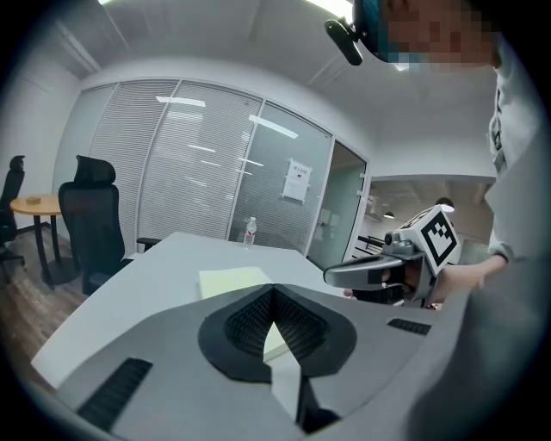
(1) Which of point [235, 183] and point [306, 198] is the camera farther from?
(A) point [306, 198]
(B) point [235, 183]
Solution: A
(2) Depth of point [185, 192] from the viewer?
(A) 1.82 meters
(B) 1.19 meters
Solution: B
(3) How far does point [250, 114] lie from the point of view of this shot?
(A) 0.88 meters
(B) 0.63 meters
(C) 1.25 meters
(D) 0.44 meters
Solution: C
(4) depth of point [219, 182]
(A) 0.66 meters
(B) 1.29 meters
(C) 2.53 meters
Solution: B
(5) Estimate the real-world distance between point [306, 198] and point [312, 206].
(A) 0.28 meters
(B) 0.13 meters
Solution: B
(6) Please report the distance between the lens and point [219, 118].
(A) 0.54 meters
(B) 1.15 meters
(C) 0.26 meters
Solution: B
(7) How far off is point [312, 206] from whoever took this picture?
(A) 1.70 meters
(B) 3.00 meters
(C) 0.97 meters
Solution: A
